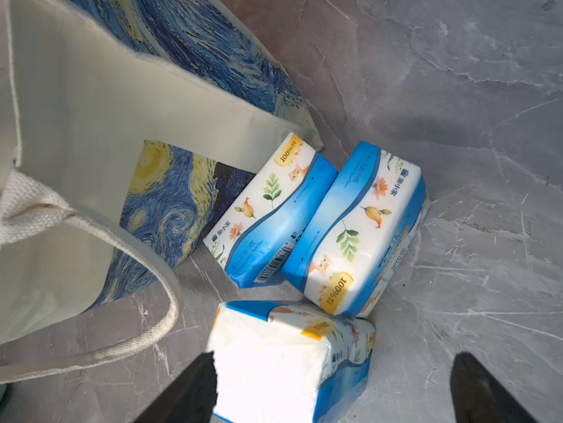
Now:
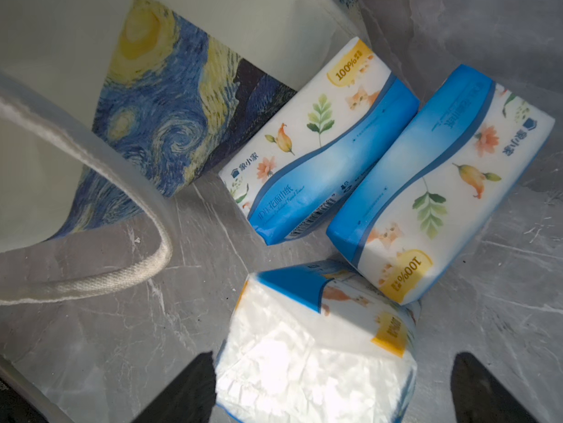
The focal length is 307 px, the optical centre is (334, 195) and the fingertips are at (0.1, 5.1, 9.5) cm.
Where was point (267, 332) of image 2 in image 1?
[232, 342]
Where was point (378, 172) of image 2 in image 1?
[314, 221]
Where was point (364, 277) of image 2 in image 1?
[314, 303]
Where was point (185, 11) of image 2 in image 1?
[176, 142]
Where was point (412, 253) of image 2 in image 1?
[340, 275]
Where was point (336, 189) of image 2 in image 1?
[288, 239]
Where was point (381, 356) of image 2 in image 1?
[307, 343]
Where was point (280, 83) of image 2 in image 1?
[248, 172]
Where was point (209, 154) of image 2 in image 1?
[200, 231]
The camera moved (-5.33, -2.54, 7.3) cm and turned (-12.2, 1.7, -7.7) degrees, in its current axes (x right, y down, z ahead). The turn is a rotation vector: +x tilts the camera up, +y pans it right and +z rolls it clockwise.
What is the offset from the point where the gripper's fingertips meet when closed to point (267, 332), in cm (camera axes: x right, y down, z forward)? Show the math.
Same point in image 1: (232, 342)
Lens distortion: small
Corrected for the turn = (232, 342) rotated by (12.2, -1.7, 7.7) degrees = (216, 255)
Disparity in y = 255 − 332 = -77 px
Pixels from centre = 255 − 195 = 60 px
Depth = (focal length × move down − pixels from centre × move ahead) ÷ disparity = (307 × (-2.54) − 60 × 7.3) ÷ (-77) = (-779.78 − 438) ÷ (-77) = -1217.78 ÷ (-77) = 15.8 cm
Right of the camera ≈ -3.5 cm
Down from the camera ≈ 6.6 cm
Offset = (right, down, depth) − fingertips = (-3.5, 6.6, 15.8) − (0.1, 5.1, 9.5) = (-3.6, 1.5, 6.3) cm
Would the fingertips close on that exact spot? no
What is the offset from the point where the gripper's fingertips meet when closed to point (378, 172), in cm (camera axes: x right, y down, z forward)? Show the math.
Same point in image 1: (314, 221)
Lens distortion: small
Corrected for the turn = (314, 221) rotated by (12.2, -1.7, 7.7) degrees = (306, 152)
Disparity in x = 306 − 378 = -72 px
Pixels from centre = 306 − 334 = -28 px
Depth = (focal length × move right − pixels from centre × move ahead) ÷ disparity = (307 × (-5.33) − (-28) × 7.3) ÷ (-72) = (-1636.31 − (-204.4)) ÷ (-72) = -1431.91 ÷ (-72) = 19.9 cm
Right of the camera = (x − centre x) × depth ÷ focal length = (378 − 334) × 19.9 ÷ 307 = 2.9 cm
Down from the camera = (y − centre y) × depth ÷ focal length = (172 − 195) × 19.9 ÷ 307 = -1.5 cm
Offset = (right, down, depth) − fingertips = (2.9, -1.5, 19.9) − (0.1, 5.1, 9.5) = (2.8, -6.6, 10.4) cm
Would the fingertips close on that exact spot? no
